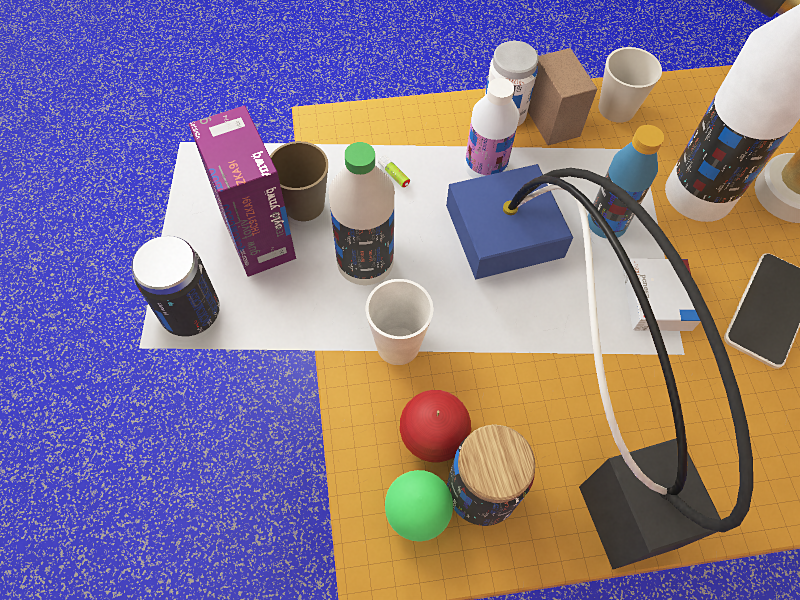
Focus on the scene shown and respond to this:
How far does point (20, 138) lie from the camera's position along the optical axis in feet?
6.01

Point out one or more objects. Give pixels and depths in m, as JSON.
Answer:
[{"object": "battery", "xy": [394, 171], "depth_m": 0.897}, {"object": "phone", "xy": [768, 312], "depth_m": 0.816}]

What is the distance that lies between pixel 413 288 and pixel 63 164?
1.42 metres

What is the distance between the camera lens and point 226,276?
835mm

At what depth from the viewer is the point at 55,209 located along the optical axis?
1729 mm

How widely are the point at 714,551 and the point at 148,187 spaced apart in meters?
1.53

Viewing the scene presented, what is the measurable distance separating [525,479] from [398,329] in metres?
0.25

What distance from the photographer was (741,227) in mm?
882

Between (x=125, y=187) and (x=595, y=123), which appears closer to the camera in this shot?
(x=595, y=123)

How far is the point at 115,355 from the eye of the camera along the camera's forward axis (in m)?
1.55

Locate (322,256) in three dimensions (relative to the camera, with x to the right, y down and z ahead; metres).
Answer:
(-0.095, -0.053, 0.851)

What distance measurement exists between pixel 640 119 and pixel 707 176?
0.18 metres

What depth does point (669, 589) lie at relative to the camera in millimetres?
1339

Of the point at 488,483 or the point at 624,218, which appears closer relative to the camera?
the point at 488,483

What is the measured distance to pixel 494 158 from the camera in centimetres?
86.6

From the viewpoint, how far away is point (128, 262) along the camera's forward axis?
166.1cm

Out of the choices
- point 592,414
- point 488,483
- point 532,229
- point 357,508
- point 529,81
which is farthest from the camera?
point 529,81

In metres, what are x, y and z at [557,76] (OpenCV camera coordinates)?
(0.198, -0.281, 0.877)
